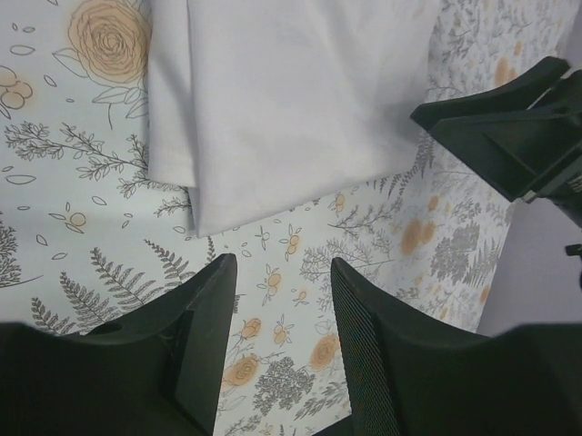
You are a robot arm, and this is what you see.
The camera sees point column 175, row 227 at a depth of 8.8 in.
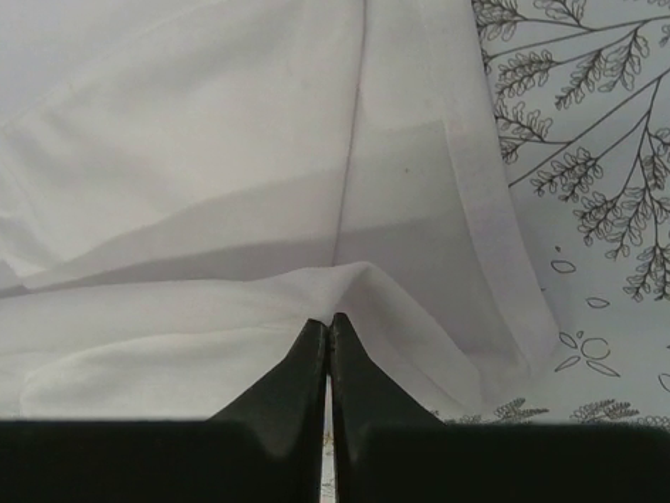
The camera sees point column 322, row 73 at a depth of 6.9 in.
